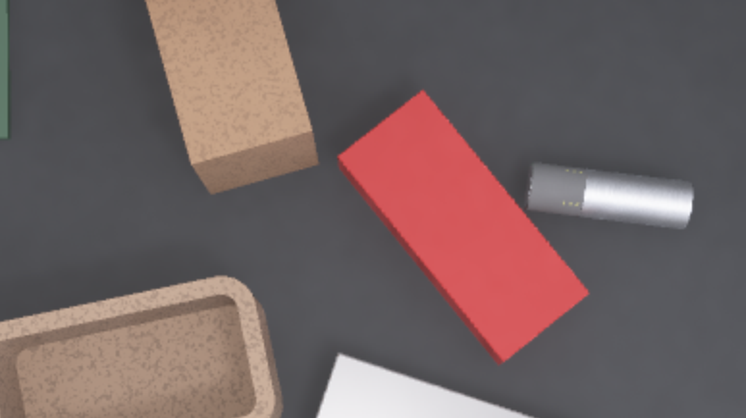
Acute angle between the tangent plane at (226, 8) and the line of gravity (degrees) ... 90
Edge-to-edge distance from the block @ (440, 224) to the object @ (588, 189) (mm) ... 5
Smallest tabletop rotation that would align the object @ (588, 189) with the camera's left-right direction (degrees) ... 7
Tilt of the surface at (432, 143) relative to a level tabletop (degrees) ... 0
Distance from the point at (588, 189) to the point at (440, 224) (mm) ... 66
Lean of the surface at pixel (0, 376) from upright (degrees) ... 1
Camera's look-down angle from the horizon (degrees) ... 79
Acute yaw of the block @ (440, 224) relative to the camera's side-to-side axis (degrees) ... 51
